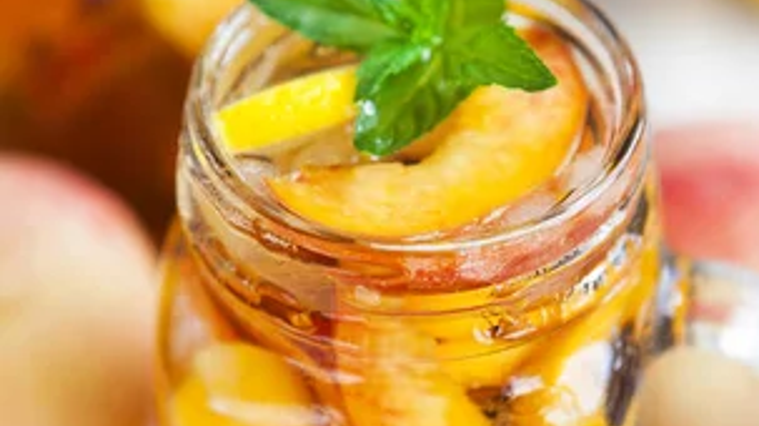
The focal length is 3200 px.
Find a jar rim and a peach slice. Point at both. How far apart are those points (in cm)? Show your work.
Jar rim: at (444, 244), depth: about 47.9 cm
Peach slice: at (457, 164), depth: about 49.1 cm
Difference across the image: about 1.2 cm
Depth difference = 49.1 - 47.9 = 1.2 cm
Straight-line distance = sqrt(difference across the image^2 + depth difference^2) = sqrt(1.2^2 + 1.2^2) = 1.7 cm
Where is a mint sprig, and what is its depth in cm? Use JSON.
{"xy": [424, 8], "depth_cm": 50.4}
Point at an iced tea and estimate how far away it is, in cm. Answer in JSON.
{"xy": [409, 409], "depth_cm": 48.9}
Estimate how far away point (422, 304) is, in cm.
48.3
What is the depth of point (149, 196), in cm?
62.9
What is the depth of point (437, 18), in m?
0.504
